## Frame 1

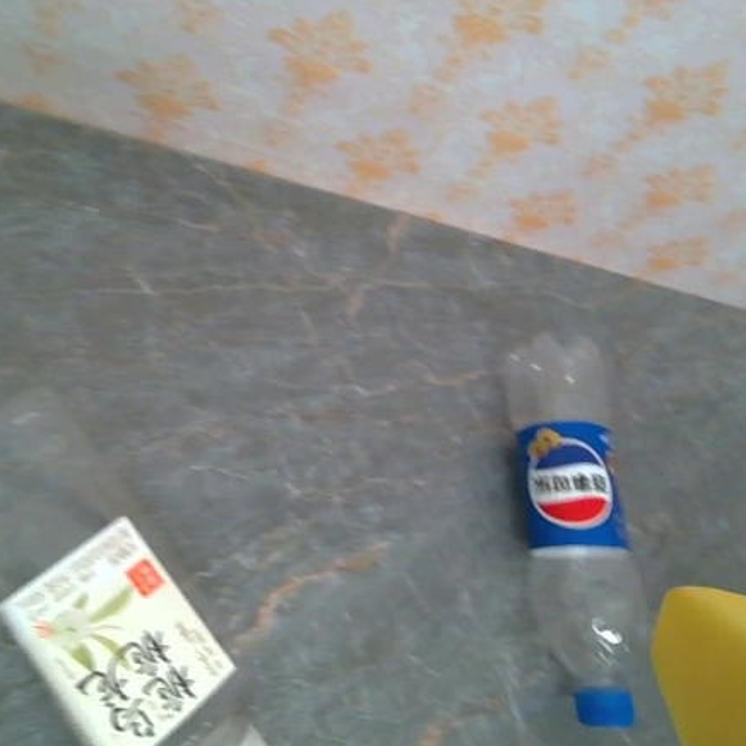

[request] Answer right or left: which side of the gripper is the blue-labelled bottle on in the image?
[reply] right
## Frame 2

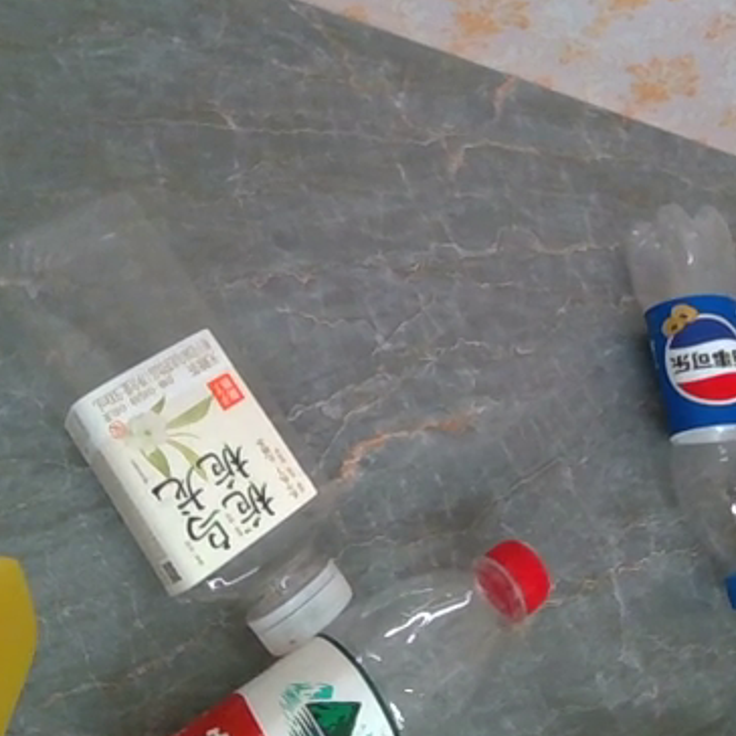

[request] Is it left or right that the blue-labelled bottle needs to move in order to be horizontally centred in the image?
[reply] left
